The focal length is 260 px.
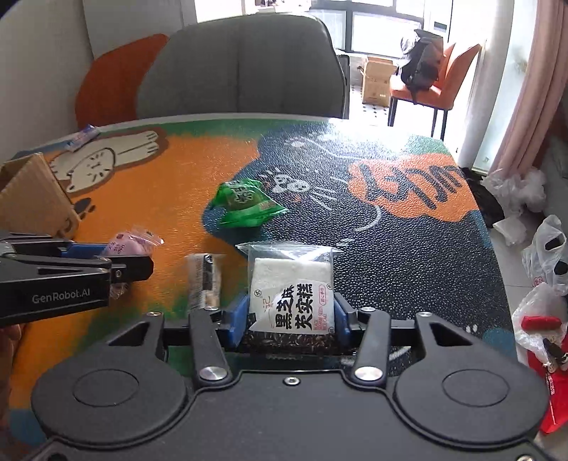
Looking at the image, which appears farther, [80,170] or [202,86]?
[202,86]

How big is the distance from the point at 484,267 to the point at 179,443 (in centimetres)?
23.7

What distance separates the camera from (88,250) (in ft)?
0.513

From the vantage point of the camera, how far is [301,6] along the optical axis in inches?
72.36

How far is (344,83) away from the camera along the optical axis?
41.5cm

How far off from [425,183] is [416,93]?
144.6 centimetres

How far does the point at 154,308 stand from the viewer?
16.8 cm

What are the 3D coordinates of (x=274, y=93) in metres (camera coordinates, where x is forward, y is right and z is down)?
(0.488, -0.036, -0.289)

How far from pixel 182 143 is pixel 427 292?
332mm

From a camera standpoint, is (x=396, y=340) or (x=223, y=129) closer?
(x=396, y=340)

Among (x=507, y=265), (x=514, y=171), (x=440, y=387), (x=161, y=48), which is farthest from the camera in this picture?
(x=514, y=171)

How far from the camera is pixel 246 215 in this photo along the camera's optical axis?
0.635ft

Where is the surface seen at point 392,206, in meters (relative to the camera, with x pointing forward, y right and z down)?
(0.230, 0.092, -0.026)

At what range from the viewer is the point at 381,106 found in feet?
6.915

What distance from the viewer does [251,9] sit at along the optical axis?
101.9 centimetres

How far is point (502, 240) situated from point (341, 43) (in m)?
2.490

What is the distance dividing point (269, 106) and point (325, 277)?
0.478m

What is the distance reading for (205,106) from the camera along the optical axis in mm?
526

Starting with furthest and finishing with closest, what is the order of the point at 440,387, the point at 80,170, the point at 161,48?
the point at 161,48 → the point at 80,170 → the point at 440,387

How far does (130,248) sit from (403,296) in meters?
0.196

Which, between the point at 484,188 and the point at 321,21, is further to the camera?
the point at 484,188

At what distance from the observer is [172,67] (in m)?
0.465

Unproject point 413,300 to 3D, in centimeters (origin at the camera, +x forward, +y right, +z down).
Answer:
(16.9, 8.6, 4.6)
